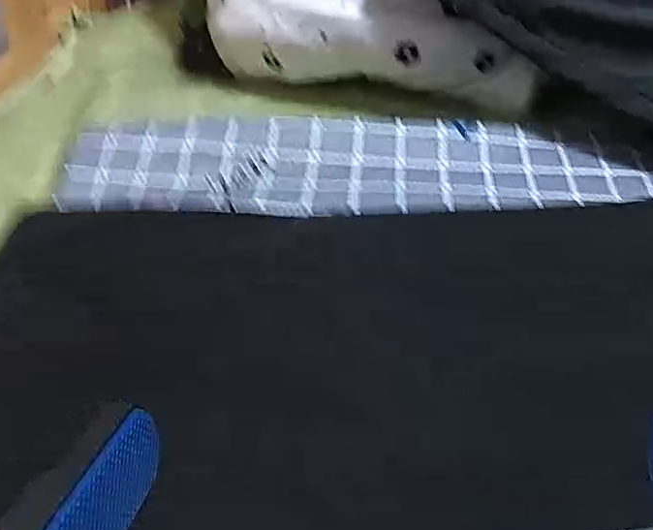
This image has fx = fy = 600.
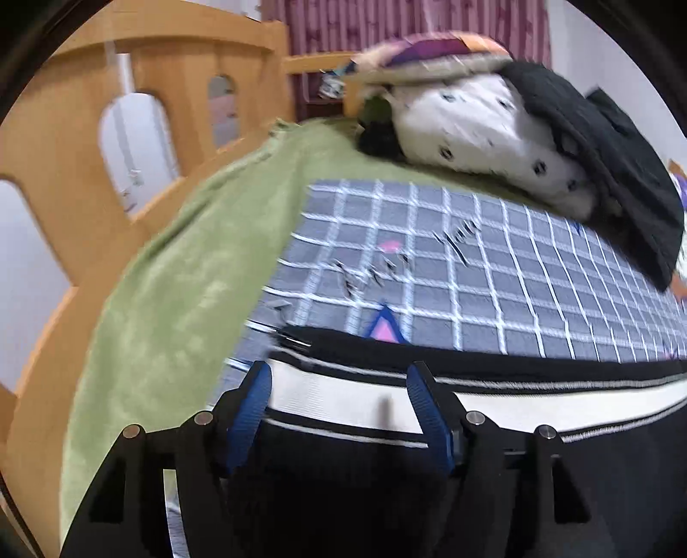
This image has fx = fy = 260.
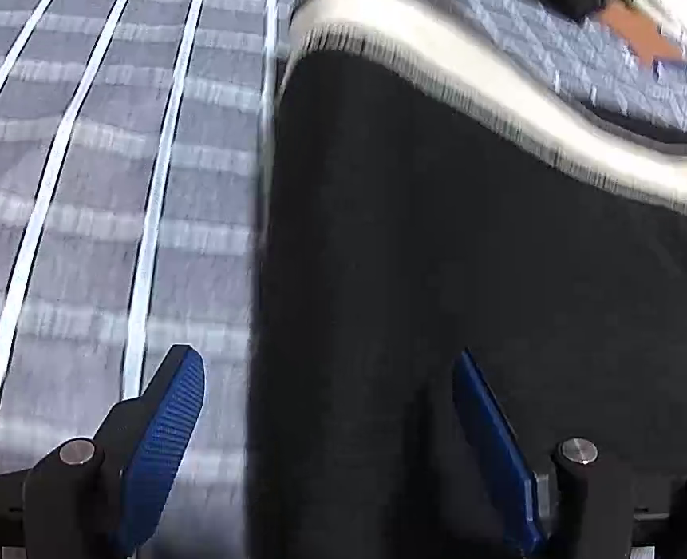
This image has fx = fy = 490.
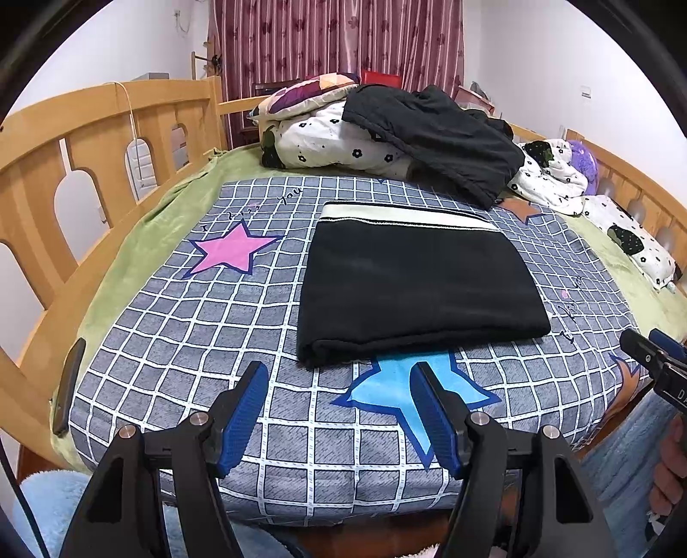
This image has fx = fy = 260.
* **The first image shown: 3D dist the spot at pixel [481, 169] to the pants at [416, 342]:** 25 centimetres
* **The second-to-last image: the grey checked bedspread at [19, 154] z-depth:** 15 centimetres
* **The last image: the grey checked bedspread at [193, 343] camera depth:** 28 centimetres
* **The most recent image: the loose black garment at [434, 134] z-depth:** 56 centimetres
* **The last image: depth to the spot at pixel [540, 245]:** 50 centimetres
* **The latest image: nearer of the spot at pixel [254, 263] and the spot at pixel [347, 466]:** the spot at pixel [347, 466]
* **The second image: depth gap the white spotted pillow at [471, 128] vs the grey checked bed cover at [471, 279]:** 8 centimetres
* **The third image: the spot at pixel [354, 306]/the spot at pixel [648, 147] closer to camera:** the spot at pixel [354, 306]
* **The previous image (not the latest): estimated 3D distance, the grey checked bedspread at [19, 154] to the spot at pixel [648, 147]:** 34 centimetres
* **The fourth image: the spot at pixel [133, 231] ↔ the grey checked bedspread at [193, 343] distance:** 41 centimetres
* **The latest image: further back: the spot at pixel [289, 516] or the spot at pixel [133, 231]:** the spot at pixel [133, 231]
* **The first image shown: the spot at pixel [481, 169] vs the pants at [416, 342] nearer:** the pants at [416, 342]
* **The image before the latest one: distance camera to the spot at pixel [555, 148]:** 21 centimetres
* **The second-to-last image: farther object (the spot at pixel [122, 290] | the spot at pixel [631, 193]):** the spot at pixel [631, 193]
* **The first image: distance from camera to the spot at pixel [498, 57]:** 64 centimetres
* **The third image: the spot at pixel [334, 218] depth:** 14 centimetres
